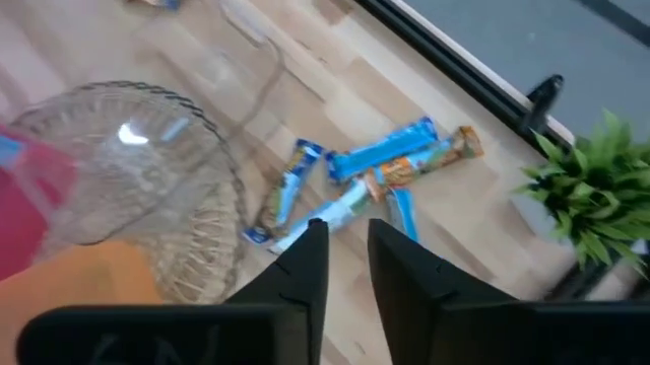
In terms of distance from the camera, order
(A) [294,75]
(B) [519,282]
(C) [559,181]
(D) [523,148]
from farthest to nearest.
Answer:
(A) [294,75] > (D) [523,148] > (B) [519,282] > (C) [559,181]

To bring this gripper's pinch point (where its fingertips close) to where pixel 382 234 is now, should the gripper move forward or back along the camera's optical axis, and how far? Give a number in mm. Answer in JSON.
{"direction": "back", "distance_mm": 17}

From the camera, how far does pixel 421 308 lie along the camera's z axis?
0.07 metres

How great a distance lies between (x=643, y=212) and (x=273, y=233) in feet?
1.02

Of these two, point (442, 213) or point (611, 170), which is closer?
point (611, 170)

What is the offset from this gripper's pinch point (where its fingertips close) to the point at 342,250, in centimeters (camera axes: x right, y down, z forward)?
(1.2, 6.0, 26.1)

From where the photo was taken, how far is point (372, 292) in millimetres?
358

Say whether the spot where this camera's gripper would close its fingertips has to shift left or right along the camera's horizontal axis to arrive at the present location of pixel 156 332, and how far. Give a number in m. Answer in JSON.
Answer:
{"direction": "left", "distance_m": 0.028}

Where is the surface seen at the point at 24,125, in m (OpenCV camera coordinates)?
(-0.392, -0.073, 0.431)

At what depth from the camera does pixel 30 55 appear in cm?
45.7

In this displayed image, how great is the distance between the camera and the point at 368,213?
375 millimetres

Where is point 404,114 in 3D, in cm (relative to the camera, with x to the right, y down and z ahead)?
(9.8, -7.9, 39.5)

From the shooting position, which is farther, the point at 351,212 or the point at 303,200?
the point at 303,200

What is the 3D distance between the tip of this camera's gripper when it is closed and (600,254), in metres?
0.26

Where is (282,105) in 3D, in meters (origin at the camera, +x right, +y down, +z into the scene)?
(-0.049, -0.093, 0.412)

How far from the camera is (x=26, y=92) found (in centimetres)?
44.5

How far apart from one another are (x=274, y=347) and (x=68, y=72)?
560 millimetres

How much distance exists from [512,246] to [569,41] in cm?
132.7

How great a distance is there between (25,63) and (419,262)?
605 mm

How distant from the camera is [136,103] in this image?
423 millimetres

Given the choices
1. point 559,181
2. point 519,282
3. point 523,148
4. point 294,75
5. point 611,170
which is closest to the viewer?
point 611,170

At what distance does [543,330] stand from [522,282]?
373 mm

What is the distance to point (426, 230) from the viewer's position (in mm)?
366

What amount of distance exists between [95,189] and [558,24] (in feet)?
5.29

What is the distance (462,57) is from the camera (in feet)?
1.28

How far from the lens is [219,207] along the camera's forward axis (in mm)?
388

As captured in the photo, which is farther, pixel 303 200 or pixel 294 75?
pixel 294 75
